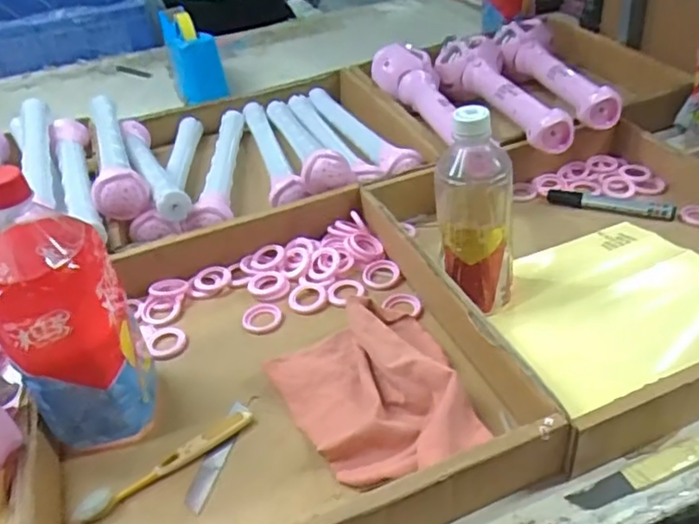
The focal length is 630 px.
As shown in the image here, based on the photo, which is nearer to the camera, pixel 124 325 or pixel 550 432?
pixel 550 432

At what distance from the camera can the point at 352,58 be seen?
4.643 ft

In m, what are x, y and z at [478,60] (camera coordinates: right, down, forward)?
(0.183, -0.284, 0.893)

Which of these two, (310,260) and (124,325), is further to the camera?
(310,260)

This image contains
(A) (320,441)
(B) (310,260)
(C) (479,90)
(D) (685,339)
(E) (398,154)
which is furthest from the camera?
(C) (479,90)

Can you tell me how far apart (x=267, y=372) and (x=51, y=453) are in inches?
6.64

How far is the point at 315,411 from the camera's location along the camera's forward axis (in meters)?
0.489

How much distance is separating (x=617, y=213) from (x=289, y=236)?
35.7 centimetres

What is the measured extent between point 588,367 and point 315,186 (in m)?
0.334

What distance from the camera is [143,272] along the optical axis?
643 millimetres

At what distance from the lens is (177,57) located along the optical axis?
1009 millimetres

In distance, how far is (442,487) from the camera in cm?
38.9

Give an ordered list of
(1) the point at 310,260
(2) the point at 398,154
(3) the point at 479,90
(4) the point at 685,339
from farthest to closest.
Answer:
(3) the point at 479,90
(2) the point at 398,154
(1) the point at 310,260
(4) the point at 685,339

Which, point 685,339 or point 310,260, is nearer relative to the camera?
point 685,339

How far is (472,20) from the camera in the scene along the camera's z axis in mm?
1310

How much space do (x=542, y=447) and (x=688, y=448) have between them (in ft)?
0.403

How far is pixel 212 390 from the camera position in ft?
1.776

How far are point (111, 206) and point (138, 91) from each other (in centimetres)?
54.0

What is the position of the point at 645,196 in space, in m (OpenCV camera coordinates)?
(0.339, -0.075, 0.706)

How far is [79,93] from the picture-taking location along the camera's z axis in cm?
111.0

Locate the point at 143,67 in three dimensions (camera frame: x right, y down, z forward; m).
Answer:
(-0.362, -0.342, 1.149)

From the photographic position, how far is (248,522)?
43.5cm

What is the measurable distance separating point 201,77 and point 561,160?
1.872ft
